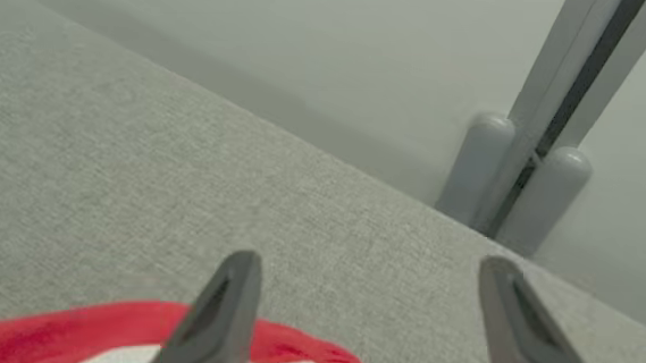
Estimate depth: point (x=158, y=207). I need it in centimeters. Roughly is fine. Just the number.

22

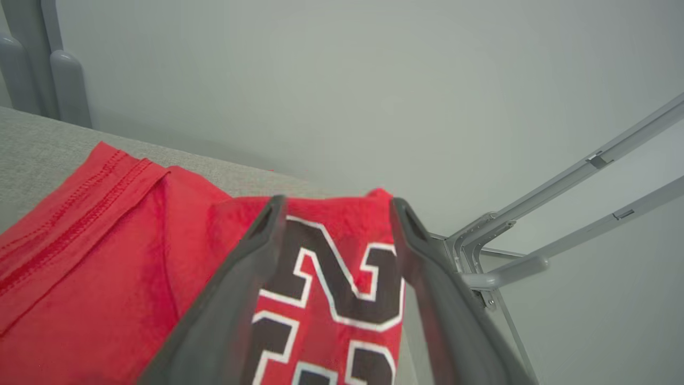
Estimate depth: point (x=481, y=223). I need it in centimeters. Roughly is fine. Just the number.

76

